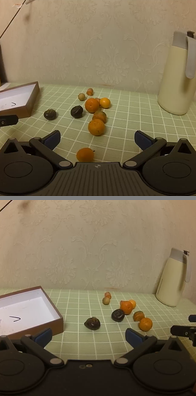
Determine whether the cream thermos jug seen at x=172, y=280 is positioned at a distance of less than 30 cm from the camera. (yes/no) No
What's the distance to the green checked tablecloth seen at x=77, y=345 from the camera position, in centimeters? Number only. 23.5
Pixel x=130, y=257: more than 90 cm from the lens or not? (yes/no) No
